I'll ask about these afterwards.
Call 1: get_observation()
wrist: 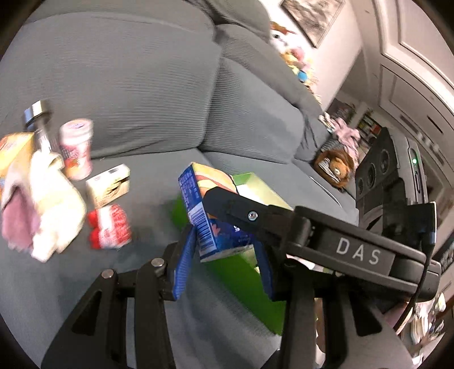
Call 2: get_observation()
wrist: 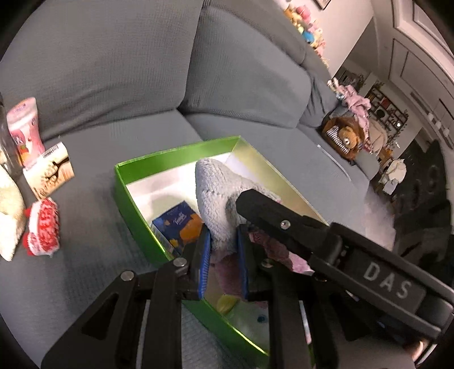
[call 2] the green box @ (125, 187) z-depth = 0.128m
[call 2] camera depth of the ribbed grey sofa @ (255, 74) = 0.448m
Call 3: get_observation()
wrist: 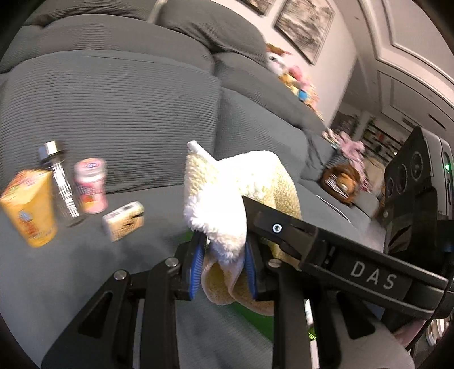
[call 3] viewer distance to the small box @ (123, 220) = 0.254m
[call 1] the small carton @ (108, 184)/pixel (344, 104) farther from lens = pixel (344, 104)
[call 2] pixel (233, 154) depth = 0.287m
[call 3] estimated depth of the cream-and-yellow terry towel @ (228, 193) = 0.098m
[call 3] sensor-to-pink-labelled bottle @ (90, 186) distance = 0.253m
